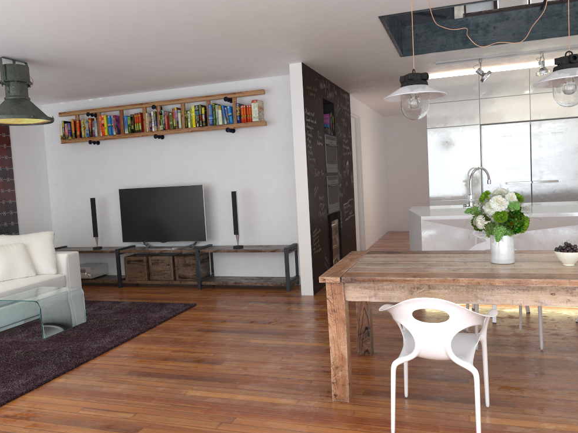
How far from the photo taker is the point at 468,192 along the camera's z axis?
6.49 m

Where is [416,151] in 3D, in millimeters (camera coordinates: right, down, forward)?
(2737, -1387, 11100)

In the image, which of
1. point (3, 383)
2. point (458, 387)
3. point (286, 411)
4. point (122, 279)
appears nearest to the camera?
point (286, 411)

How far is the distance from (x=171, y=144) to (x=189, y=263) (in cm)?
155

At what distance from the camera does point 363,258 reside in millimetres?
3461

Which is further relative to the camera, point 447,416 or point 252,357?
point 252,357

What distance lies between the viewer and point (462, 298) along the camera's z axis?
2.72 meters

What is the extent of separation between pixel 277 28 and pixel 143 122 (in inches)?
119

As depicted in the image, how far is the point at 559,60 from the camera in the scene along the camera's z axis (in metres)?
2.85

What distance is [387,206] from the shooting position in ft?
37.4

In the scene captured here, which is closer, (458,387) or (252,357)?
(458,387)

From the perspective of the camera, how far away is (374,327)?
4.38 meters

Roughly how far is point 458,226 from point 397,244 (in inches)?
178

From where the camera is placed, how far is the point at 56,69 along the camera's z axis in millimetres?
5151

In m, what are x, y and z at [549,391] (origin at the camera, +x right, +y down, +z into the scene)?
(1.49, 1.00, 2.96)

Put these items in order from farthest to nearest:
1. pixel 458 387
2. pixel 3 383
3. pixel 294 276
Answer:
pixel 294 276 > pixel 3 383 > pixel 458 387

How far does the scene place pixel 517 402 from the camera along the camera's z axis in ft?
9.35

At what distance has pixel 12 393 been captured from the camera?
331 centimetres

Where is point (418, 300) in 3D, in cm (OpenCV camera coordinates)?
(60, 39, 242)

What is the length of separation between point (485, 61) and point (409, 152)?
522 centimetres

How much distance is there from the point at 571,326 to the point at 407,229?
7223 mm

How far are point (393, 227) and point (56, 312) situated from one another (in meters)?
8.09
